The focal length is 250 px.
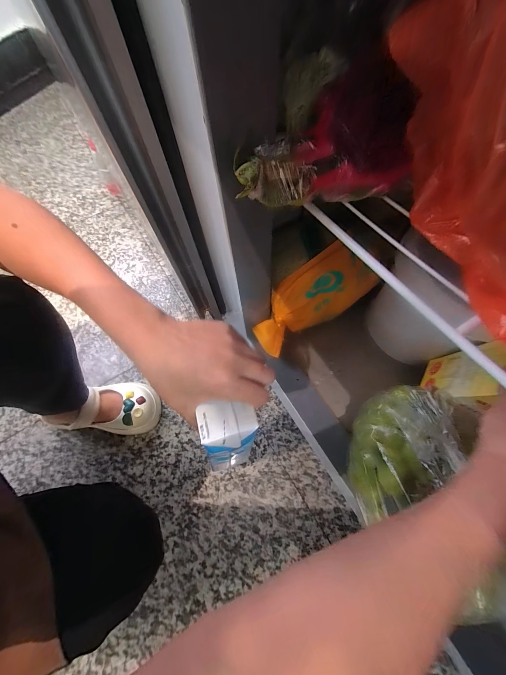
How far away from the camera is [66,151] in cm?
103.6

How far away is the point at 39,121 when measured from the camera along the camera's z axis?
1.137m

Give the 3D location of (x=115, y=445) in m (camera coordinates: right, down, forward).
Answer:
(-0.315, 0.247, 0.569)

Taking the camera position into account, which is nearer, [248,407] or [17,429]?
[248,407]

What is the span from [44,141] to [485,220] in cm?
161.1

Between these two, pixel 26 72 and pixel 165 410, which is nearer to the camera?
pixel 165 410

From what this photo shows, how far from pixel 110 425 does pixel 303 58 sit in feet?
2.148

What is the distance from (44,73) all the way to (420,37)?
2.094m

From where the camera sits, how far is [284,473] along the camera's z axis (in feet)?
1.767

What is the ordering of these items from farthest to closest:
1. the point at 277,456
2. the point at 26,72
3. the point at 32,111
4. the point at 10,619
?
the point at 26,72
the point at 32,111
the point at 277,456
the point at 10,619

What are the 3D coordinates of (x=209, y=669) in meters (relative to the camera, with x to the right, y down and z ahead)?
(-0.023, 0.174, 0.130)

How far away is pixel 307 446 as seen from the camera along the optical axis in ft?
1.818

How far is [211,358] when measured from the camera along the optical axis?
0.216 meters

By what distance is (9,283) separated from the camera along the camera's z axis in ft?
0.848

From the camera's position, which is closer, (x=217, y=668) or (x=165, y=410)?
(x=217, y=668)

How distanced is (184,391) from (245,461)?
1.315 feet

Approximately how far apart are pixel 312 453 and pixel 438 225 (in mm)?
509

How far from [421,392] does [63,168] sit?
1411mm

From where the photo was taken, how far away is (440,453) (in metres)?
0.271

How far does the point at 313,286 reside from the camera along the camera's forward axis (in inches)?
14.46

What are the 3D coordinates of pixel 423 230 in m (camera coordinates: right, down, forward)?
(0.123, -0.077, 0.178)

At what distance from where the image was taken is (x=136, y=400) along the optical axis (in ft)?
1.837

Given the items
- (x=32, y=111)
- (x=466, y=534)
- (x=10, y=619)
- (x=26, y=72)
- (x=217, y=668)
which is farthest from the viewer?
(x=26, y=72)
